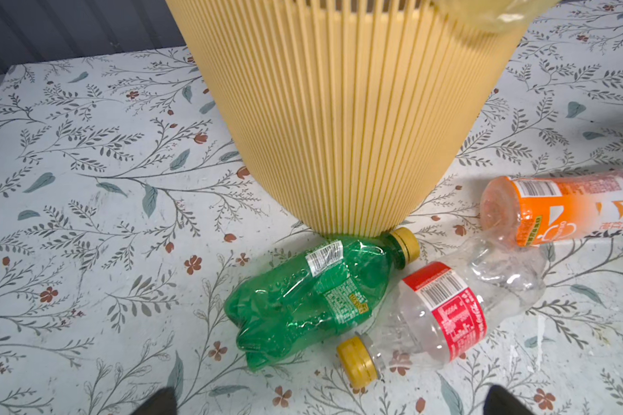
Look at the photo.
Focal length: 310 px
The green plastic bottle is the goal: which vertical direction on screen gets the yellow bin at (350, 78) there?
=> Down.
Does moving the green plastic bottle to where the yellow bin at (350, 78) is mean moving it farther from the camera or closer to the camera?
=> Closer.
